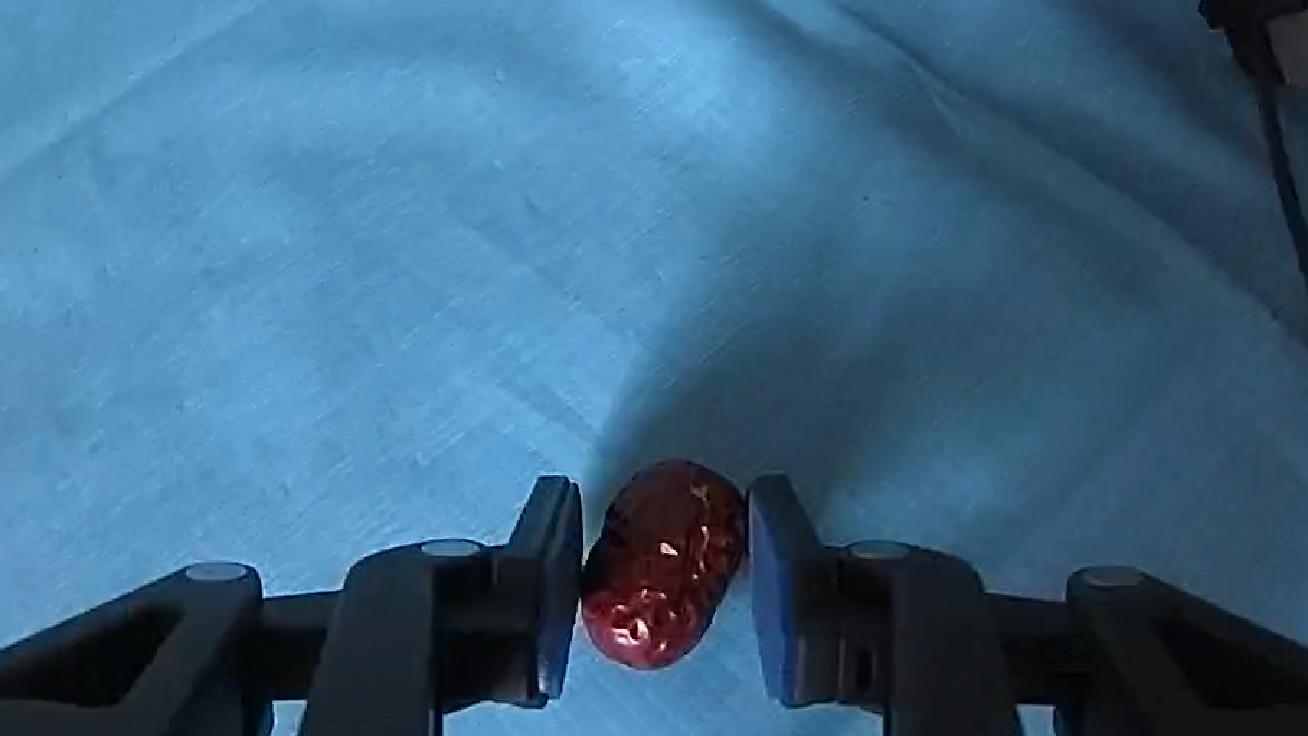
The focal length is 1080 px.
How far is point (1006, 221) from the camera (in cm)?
20.0
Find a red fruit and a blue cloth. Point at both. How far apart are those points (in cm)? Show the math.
Red fruit: at (670, 545), depth ≈ 14.0 cm
Blue cloth: at (591, 84), depth ≈ 22.9 cm
Gap across the image ≈ 7.6 cm
Depth gap = 22.9 - 14.0 = 8.9 cm
Total distance = √(gap across the image² + depth gap²) = √(7.6² + 8.9²) = 11.7 cm
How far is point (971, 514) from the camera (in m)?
0.165
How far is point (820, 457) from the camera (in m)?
0.173
